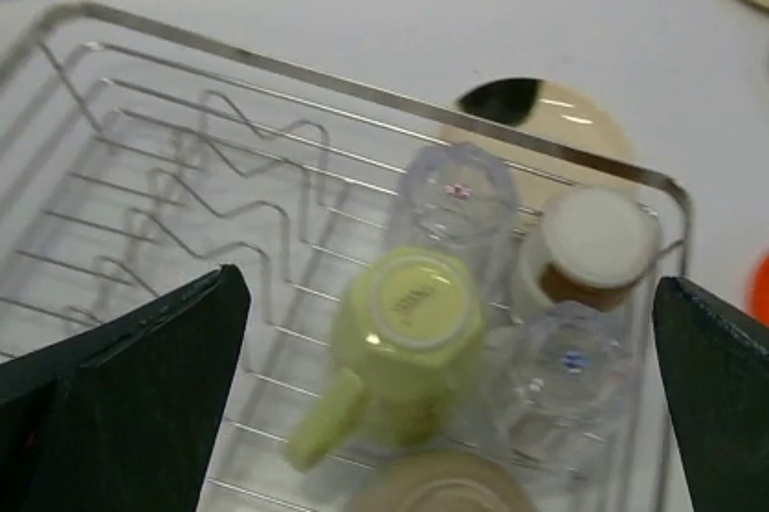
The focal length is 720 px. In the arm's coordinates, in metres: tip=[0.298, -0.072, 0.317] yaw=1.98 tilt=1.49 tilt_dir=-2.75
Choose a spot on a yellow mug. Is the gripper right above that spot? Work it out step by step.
Yellow mug: at (408, 327)
Spot straight below the gripper: (375, 510)
Offset right in the image ≈ 0.006 m
Offset up in the image ≈ 0.068 m
Image right, in the arm's axes = (cos(yaw), sin(yaw)) = (cos(1.98), sin(1.98)) = (-0.398, 0.917)
Image up, in the arm's axes = (-sin(yaw), cos(yaw)) = (-0.917, -0.398)
Move = offset right * image right + offset up * image up = 0.006 * (-0.398, 0.917) + 0.068 * (-0.917, -0.398) = (-0.065, -0.022) m
New position = tip + move = (0.298, -0.072) + (-0.065, -0.022) = (0.233, -0.094) m
Distance to move = sqrt((-0.065)^2 + (-0.022)^2) = 0.069 m
Lined up (within 0.02 m)? 0.069 >= 0.02, so no
